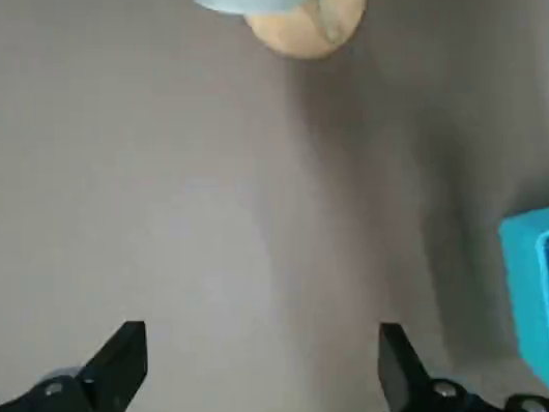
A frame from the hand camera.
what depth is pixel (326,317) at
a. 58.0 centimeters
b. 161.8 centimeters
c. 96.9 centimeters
a
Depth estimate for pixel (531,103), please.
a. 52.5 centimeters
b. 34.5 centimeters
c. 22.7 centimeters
a
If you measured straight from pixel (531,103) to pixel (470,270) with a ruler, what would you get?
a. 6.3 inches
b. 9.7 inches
b
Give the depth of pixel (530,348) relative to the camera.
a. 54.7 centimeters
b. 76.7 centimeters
a
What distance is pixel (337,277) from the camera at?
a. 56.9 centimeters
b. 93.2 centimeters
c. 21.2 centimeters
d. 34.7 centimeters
a
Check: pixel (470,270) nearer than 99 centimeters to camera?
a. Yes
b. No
a
